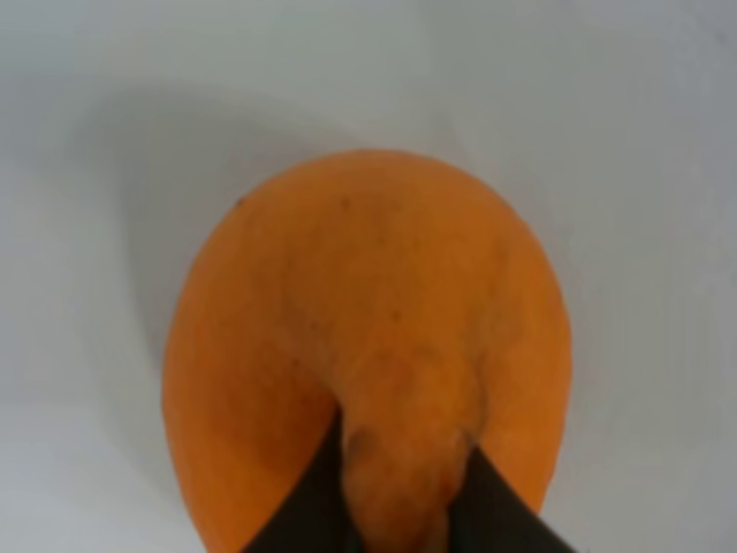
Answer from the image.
What distance is the point at (683, 205) from the camera at? Reply in plain English. Answer: The point at (683, 205) has a depth from the camera of 16.5 cm.
Depth ordering question: the point at (640, 477) in front of the point at (547, 195) relative to the camera? Write 1 for yes and 0 for no. Answer: 1
how about the point at (144, 181), is it farther than 39 cm from the camera
Write 1 for yes and 0 for no. Answer: 0
Give me the depth of the point at (572, 114). Reply in plain English. Answer: The distance between the lens and the point at (572, 114) is 16.2 cm.
From where this photo was taken, how far away is the point at (684, 206)? Reply in plain English. Answer: The z-distance from the camera to the point at (684, 206) is 16.5 cm.
Along the viewing direction, how far away is the point at (135, 63)? Reply in plain English. Answer: Judging by eye, the point at (135, 63) is 16.0 cm from the camera.
What distance is there between the point at (640, 477) and the point at (683, 205)? Reply in plain English. Answer: The point at (640, 477) and the point at (683, 205) are 8.0 cm apart.
